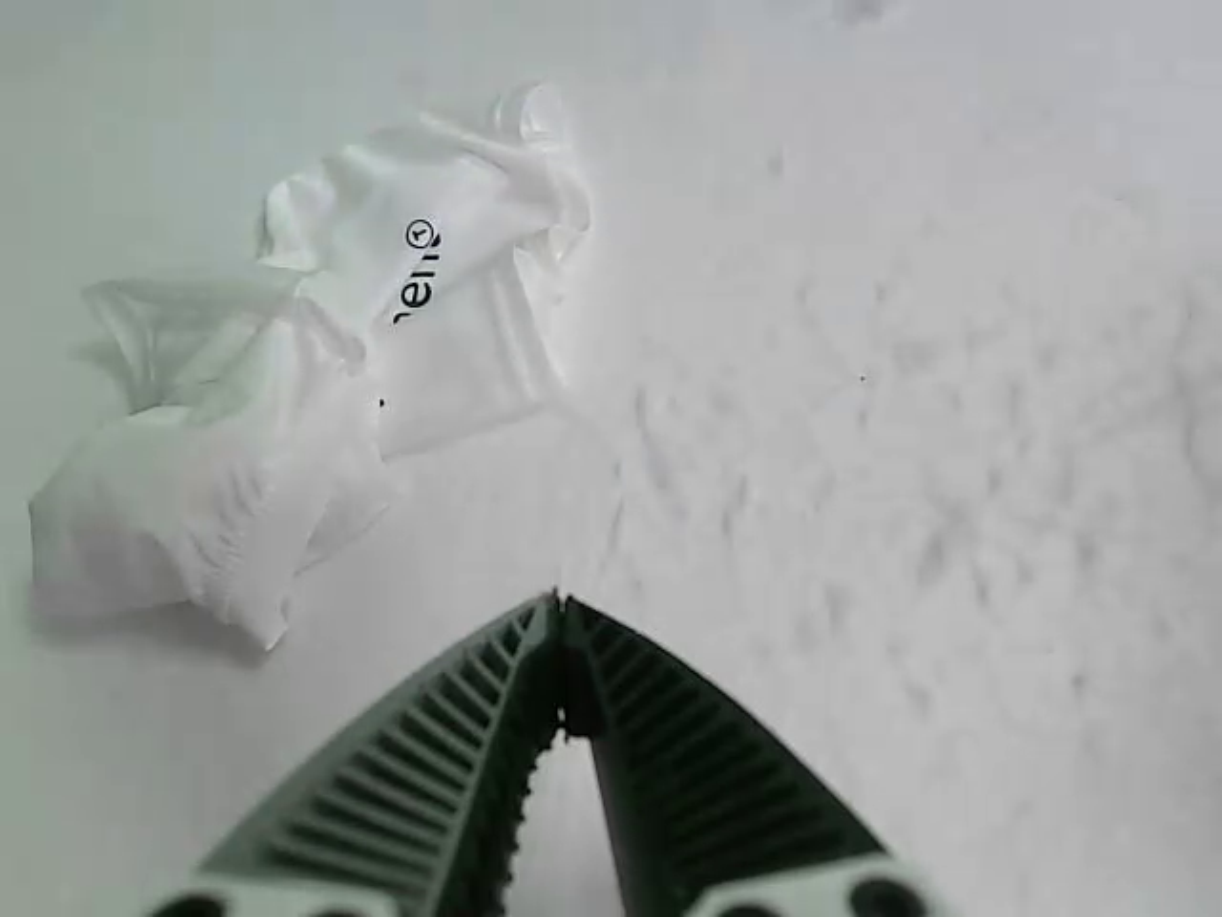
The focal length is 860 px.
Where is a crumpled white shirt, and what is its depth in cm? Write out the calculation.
Location: (325, 411)
Edge pixels: (33, 550), (576, 247)
Apparent span = √((576 − 33)² + (550 − 247)²) = 622 px
Real span ≈ 22.6 cm
Depth = focal length × real span ÷ apparent span = 860 × 22.6 ÷ 622 = 31.2 cm
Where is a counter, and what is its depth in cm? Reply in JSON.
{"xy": [917, 383], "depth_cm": 31.3}
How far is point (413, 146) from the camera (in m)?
0.38
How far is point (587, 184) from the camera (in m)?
0.36
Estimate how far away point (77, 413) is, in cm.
36.7
